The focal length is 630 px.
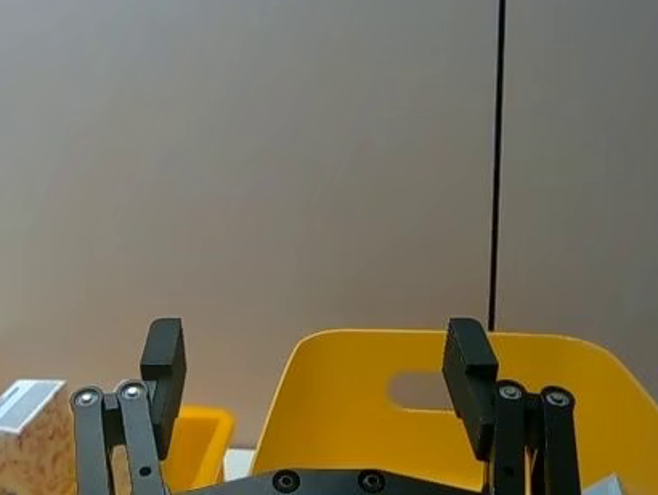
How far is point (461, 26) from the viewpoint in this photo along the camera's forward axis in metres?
0.41

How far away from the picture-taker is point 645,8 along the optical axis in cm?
40.0

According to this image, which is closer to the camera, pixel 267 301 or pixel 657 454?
pixel 657 454

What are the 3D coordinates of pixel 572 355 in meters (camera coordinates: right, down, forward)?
(0.159, 0.071, 0.432)

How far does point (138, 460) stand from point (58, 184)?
0.38 meters

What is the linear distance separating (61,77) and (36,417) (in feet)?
0.78

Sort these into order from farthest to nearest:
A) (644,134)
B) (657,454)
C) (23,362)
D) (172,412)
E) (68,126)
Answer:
(23,362)
(68,126)
(644,134)
(657,454)
(172,412)

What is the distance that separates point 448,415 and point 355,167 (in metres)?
0.18

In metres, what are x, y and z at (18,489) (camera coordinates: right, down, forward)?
(-0.180, 0.141, 0.358)

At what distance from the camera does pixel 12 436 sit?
1.142ft

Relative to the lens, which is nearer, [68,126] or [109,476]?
[109,476]

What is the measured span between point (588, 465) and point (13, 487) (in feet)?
1.16

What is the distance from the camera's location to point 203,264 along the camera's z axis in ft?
1.56

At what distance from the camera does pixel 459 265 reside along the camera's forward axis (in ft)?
1.51

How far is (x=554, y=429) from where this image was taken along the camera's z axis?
14.7 centimetres

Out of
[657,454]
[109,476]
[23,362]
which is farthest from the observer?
[23,362]

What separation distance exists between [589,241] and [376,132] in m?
0.16

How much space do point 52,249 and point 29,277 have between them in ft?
0.11

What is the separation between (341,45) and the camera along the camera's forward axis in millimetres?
421

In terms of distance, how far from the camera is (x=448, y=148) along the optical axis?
43.6cm

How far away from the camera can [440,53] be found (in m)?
0.42

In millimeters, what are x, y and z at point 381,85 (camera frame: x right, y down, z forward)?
(35, -110, 427)

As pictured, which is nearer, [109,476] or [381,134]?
[109,476]
